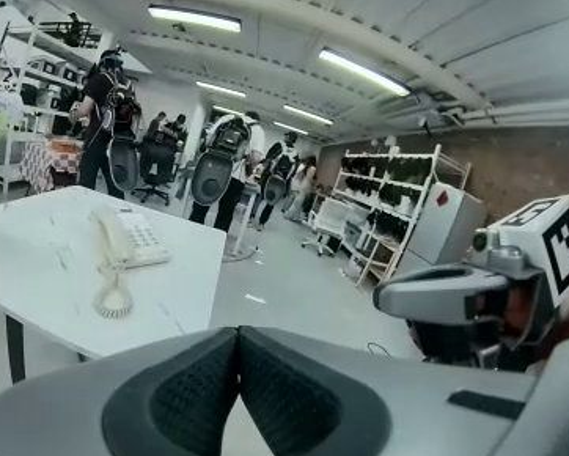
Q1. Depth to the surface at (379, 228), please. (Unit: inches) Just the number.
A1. 141.7

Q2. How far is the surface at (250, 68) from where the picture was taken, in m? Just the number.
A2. 4.028

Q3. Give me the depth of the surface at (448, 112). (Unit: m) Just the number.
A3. 2.901

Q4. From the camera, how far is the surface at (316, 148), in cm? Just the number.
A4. 533.6

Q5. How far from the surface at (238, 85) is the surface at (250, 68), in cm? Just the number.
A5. 58.3

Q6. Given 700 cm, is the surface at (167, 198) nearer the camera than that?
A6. yes

